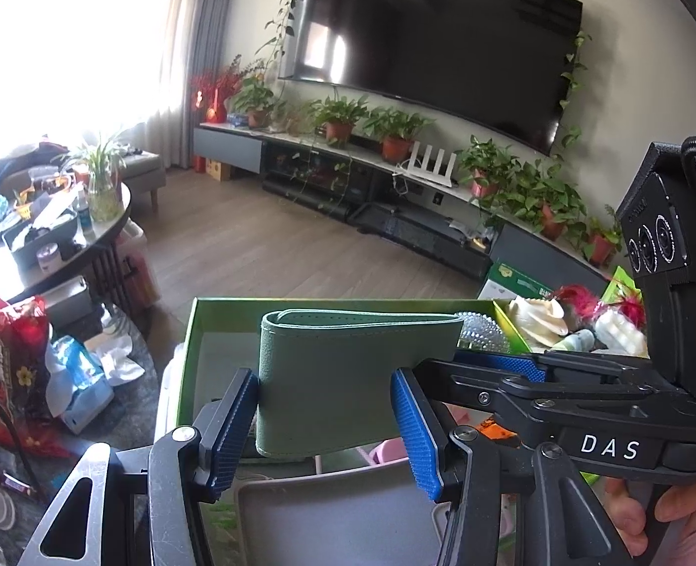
[request] Let me check the distance from the green fold-over wallet at (353, 383) to the point at (439, 108). Report lengths in metres. A rough figure will do. Leave out the unit.
[reply] 1.6
[request] Distance of the green fold-over wallet at (353, 383) from the lens in metres? A rough figure will do. Leave out the unit.
[reply] 0.1
[request] I'd like the distance from the camera to the point at (148, 216). Report lengths in metres. A rough figure will do. Leave out the unit.
[reply] 1.4
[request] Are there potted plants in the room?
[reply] Yes, there are several potted plants in the room.
[request] What's the z-distance of the point at (527, 234) from the camera in metres? A rough figure will do. Leave out the unit.
[reply] 1.2
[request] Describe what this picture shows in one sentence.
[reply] A gripper with blue pads holds a green folded wallet over a green-edged box of items in a living room with a large TV, potted plants and a cluttered table.
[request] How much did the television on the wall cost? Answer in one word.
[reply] Unknown
